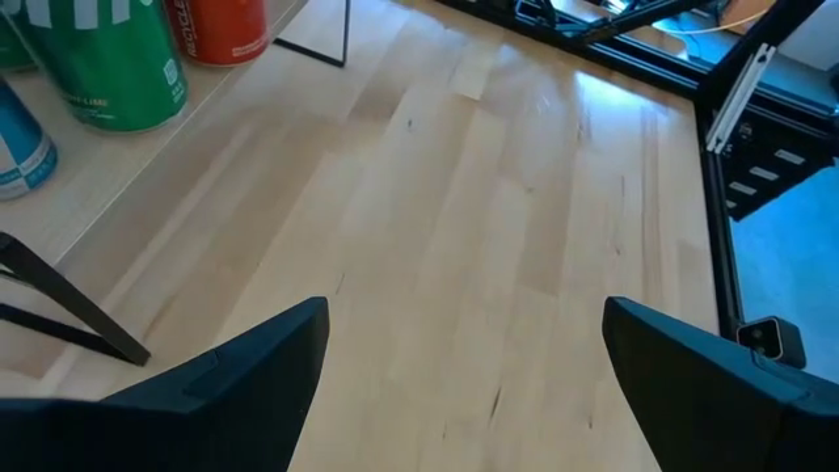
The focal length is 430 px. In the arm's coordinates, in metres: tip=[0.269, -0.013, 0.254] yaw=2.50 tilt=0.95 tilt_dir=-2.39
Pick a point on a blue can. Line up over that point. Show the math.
Blue can: pixel (28, 148)
Spot straight below the gripper: (358, 447)
Offset right in the image ≈ -0.191 m
Offset up in the image ≈ 0.110 m
Image right, in the arm's axes = (cos(yaw), sin(yaw)) = (cos(2.50), sin(2.50)) = (-0.801, 0.598)
Image up, in the arm's axes = (-sin(yaw), cos(yaw)) = (-0.598, -0.801)
Move = offset right × image right + offset up × image up = -0.191 × (-0.801, 0.598) + 0.110 × (-0.598, -0.801) = (0.087, -0.202) m
Target = tip + move = (0.269, -0.013) + (0.087, -0.202) = (0.356, -0.215) m
Distance to move = √(0.087² + (-0.202)²) = 0.220 m
Already lined up (within 0.02 m)? 0.220 ≥ 0.02, so no
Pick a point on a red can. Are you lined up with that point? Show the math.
Red can: pixel (219, 26)
Spot straight below the gripper: (358, 447)
Offset right in the image ≈ -0.121 m
Offset up in the image ≈ 0.208 m
Image right, in the arm's axes = (cos(yaw), sin(yaw)) = (cos(2.50), sin(2.50)) = (-0.801, 0.598)
Image up, in the arm's axes = (-sin(yaw), cos(yaw)) = (-0.598, -0.801)
Move = offset right × image right + offset up × image up = -0.121 × (-0.801, 0.598) + 0.208 × (-0.598, -0.801) = (-0.027, -0.239) m
Target = tip + move = (0.269, -0.013) + (-0.027, -0.239) = (0.242, -0.252) m
Distance to move = √((-0.027)² + (-0.239)²) = 0.241 m
Lined up (within 0.02 m)? 0.241 ≥ 0.02, so no
